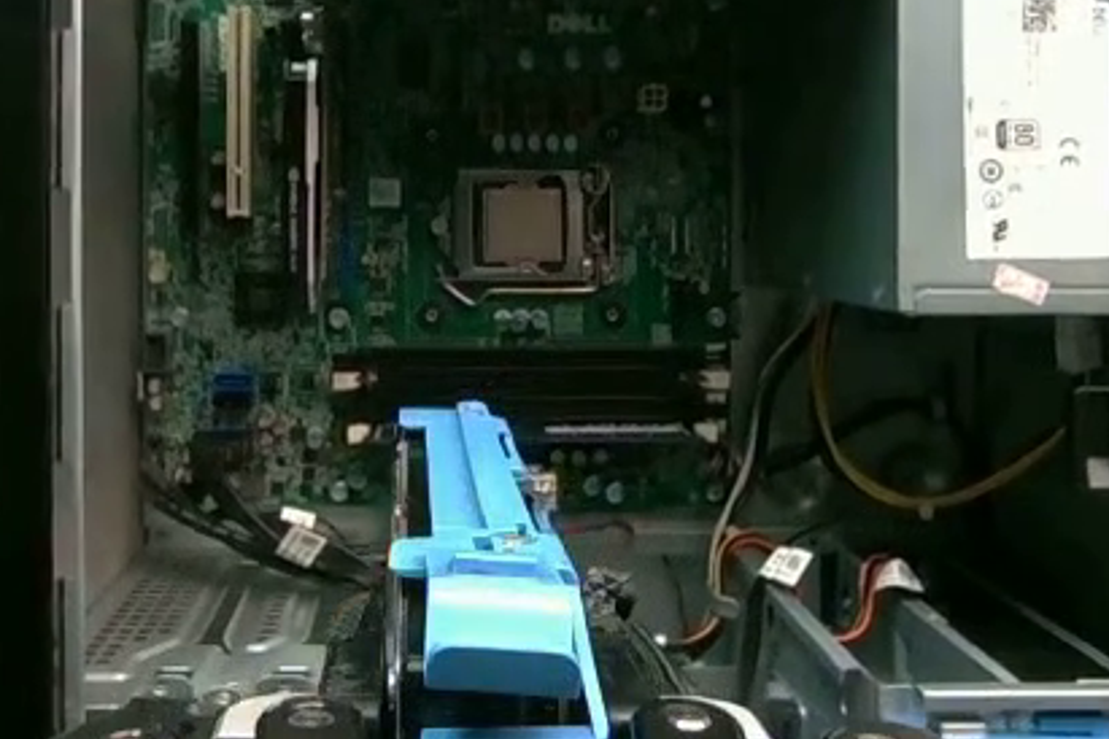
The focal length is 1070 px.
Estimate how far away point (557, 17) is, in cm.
44.5
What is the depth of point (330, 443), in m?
0.45
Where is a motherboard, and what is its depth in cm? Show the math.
Pixel: (433, 190)
Edges: (147, 218), (729, 218)
Apparent size = 729 - 147 = 582 px
Real size ≈ 24.3 cm
Distance from the camera = focal length × real size / apparent size = 1070 × 24.3 / 582 = 44.7 cm
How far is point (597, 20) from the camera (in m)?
0.44
